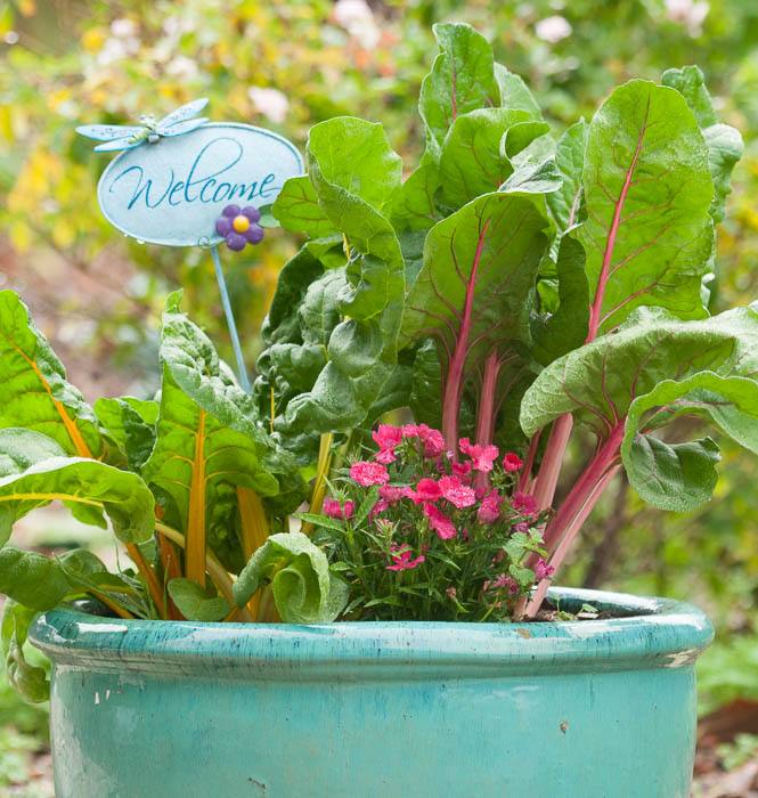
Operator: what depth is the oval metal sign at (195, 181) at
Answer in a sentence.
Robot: The depth of the oval metal sign at (195, 181) is 119.6 centimetres.
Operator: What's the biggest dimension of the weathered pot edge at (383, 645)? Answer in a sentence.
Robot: The true length of the weathered pot edge at (383, 645), not its pixel size, is 41.7 centimetres.
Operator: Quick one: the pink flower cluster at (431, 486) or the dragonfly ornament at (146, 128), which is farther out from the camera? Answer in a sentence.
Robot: Comparing the dragonfly ornament at (146, 128) with the pink flower cluster at (431, 486), the object at greater depth is the dragonfly ornament.
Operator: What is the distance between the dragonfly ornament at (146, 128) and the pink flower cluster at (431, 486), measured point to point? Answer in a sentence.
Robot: The direct distance between the dragonfly ornament at (146, 128) and the pink flower cluster at (431, 486) works out to 38.7 centimetres.
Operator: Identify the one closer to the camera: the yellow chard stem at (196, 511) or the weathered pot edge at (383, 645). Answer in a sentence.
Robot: Looking at the yellow chard stem at (196, 511) and the weathered pot edge at (383, 645), what sits nearer the lens is the weathered pot edge.
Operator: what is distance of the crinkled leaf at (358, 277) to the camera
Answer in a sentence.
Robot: The crinkled leaf at (358, 277) is at a depth of 103.1 centimetres.
